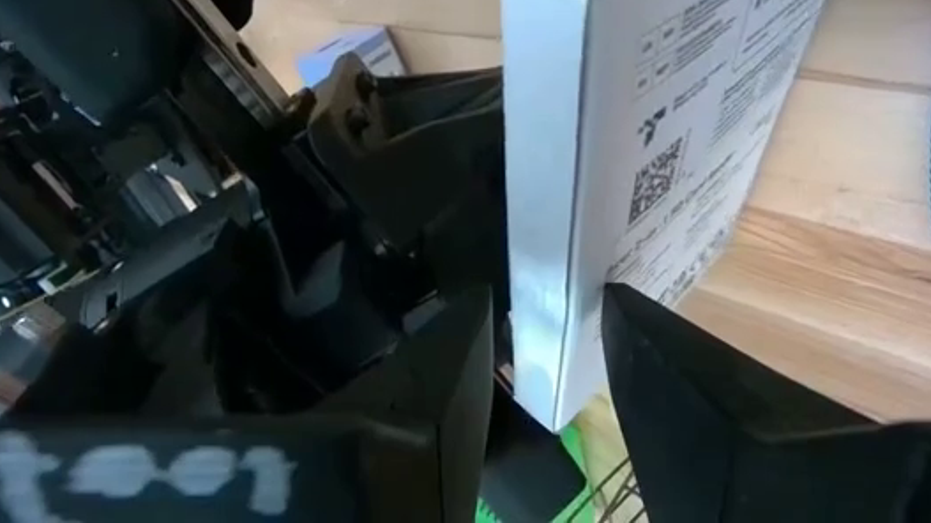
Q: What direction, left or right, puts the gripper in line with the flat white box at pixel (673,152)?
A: right
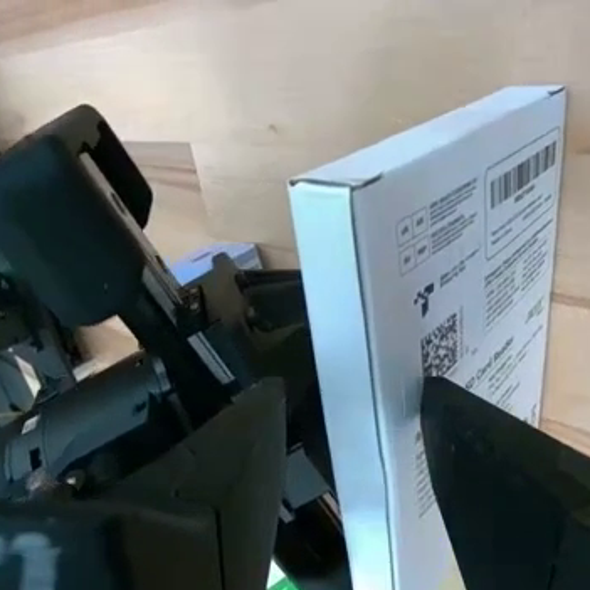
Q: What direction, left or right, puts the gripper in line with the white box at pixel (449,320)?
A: right
